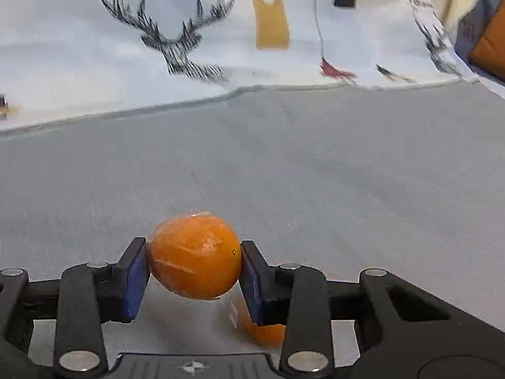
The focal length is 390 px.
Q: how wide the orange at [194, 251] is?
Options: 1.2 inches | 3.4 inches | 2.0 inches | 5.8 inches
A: 1.2 inches
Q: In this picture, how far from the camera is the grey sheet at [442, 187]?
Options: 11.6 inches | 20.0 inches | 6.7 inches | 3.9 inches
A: 11.6 inches
